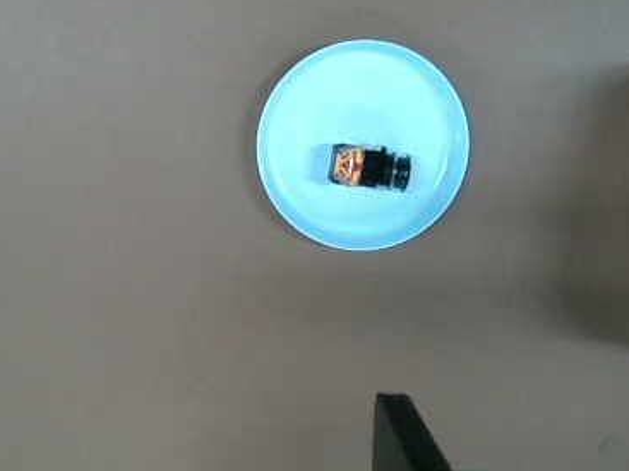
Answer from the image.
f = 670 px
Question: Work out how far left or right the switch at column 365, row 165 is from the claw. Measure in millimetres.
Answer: 135 mm to the right, approximately.

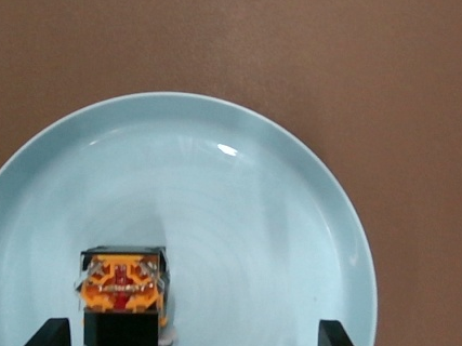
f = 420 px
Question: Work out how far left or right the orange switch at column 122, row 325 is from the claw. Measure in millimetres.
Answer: 29 mm to the left, approximately.

